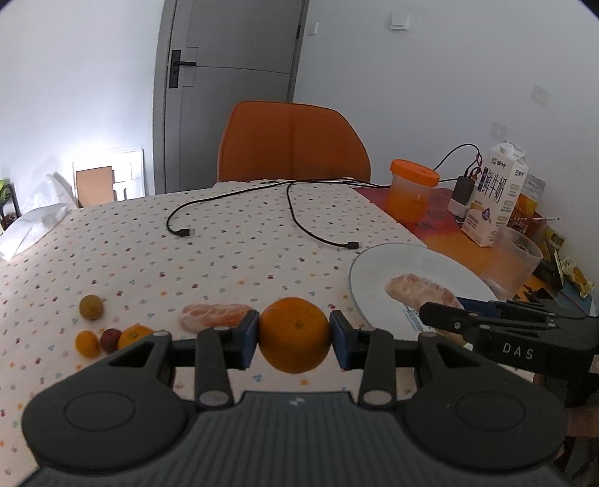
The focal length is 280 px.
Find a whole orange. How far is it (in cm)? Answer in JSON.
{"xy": [294, 332], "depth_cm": 12.6}
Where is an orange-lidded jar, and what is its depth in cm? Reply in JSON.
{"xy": [414, 181], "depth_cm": 48.2}
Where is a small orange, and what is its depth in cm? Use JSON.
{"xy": [86, 342], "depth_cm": 18.5}
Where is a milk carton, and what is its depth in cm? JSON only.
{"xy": [498, 188], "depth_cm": 44.5}
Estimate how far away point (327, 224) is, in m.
0.467
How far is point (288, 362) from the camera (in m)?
0.126
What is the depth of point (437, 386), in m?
0.059
